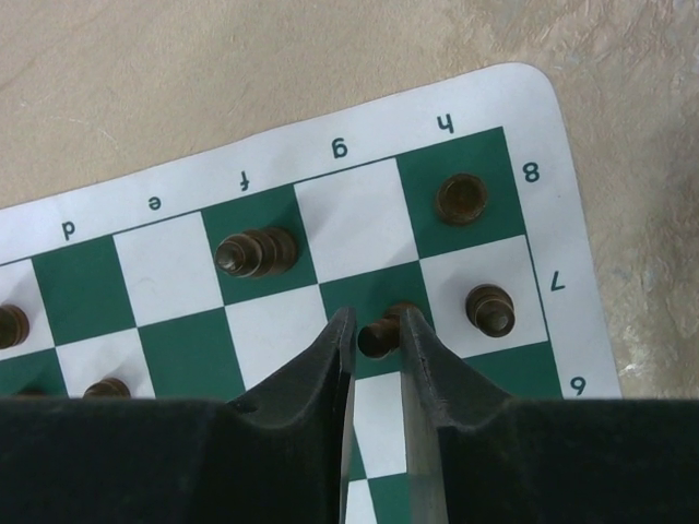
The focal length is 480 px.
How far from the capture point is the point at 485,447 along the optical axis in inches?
1.69

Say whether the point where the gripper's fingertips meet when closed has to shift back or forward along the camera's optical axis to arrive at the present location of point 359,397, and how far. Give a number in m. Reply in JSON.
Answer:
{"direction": "forward", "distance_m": 0.022}

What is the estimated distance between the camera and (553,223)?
0.507 feet

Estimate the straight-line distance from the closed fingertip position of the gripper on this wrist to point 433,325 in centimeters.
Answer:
2.6

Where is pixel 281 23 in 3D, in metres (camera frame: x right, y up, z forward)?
(-0.024, 0.084, 0.170)

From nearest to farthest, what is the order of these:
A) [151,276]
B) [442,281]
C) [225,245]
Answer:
[225,245] → [442,281] → [151,276]

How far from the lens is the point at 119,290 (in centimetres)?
18.7

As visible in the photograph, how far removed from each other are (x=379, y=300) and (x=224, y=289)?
0.190 feet

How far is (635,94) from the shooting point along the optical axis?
148 mm

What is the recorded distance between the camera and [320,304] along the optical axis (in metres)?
0.172

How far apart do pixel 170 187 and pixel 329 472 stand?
0.130 meters

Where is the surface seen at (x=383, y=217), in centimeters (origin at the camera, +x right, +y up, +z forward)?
(1.2, 1.5, 16.6)

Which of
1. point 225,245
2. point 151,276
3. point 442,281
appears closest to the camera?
point 225,245

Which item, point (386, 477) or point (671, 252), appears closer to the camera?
point (671, 252)

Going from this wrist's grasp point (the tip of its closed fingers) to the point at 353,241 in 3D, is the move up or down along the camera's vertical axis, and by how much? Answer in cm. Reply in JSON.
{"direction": "up", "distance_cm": 2.5}

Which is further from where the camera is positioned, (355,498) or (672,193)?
(355,498)

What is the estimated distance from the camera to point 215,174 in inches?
6.97

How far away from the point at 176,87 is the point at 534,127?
129mm

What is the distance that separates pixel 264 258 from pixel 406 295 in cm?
5.1

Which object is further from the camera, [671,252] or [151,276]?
[151,276]

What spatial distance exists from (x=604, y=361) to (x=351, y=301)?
0.089 m

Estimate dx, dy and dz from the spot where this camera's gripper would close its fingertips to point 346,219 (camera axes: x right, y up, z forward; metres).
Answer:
(-0.010, 0.032, 0.019)

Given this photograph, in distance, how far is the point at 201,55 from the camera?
176 mm

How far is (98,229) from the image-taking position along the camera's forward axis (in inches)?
7.38

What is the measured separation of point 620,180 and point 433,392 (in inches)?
4.45

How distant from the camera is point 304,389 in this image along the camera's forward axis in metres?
0.084

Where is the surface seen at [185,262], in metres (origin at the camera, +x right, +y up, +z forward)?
(-0.061, 0.000, 0.181)
